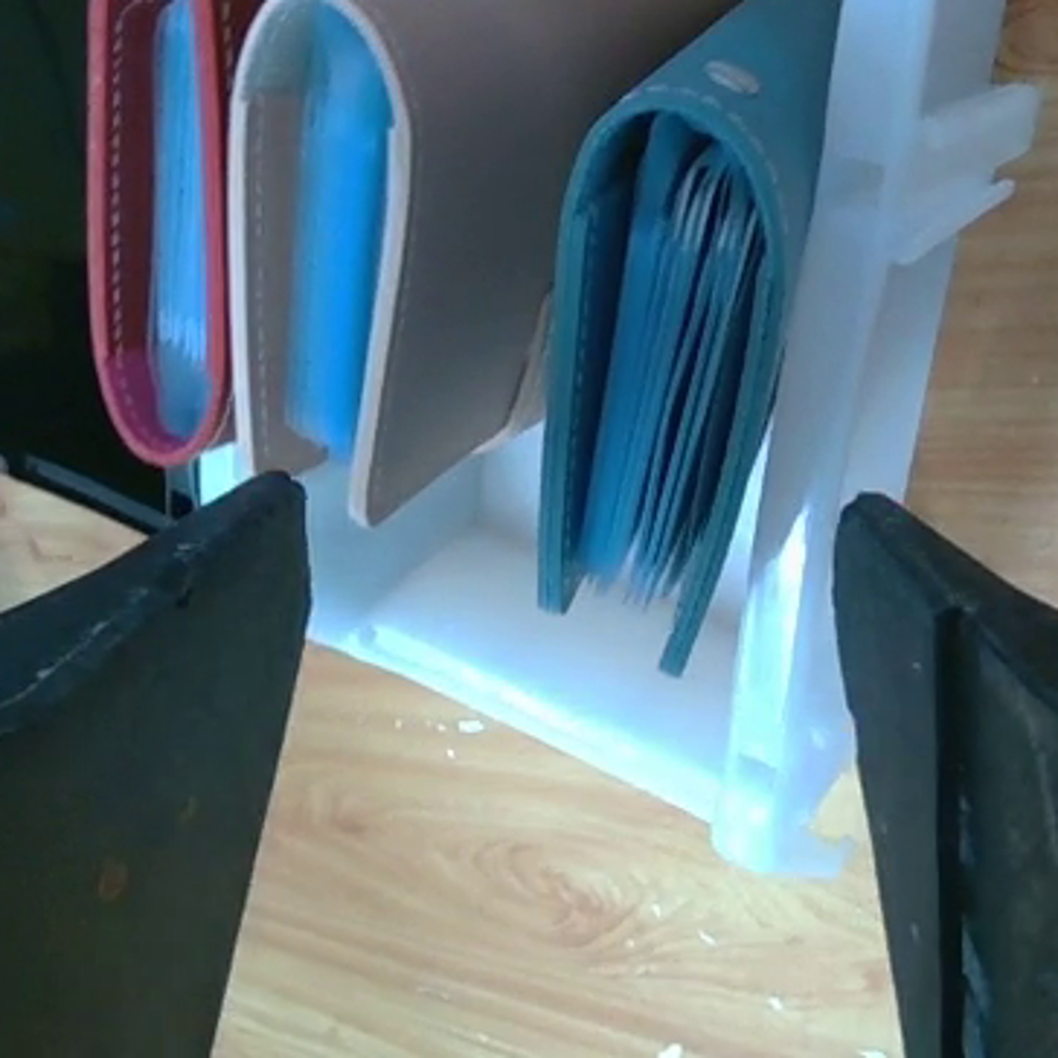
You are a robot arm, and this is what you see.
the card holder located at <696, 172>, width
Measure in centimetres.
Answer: 2.6 centimetres.
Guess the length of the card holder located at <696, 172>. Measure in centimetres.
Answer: 7.5 centimetres.
